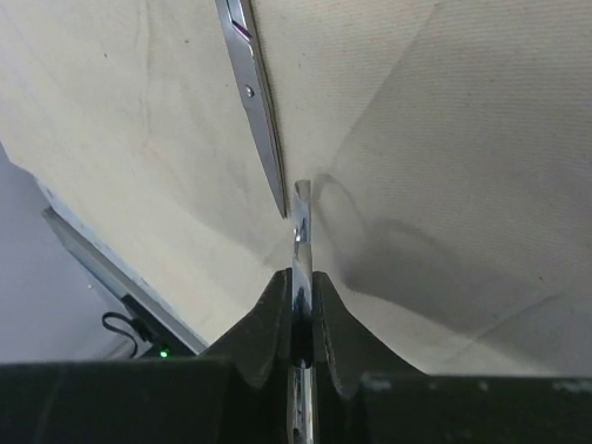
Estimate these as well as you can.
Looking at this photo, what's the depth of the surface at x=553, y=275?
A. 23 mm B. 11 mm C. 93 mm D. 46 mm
C
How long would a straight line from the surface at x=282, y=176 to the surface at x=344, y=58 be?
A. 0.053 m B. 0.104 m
A
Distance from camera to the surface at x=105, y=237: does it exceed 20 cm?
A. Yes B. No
A
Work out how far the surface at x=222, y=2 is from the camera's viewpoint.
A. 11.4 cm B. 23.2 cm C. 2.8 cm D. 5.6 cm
A
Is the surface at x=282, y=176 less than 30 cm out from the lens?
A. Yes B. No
A
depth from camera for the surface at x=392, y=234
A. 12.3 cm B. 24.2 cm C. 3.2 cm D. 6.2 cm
A
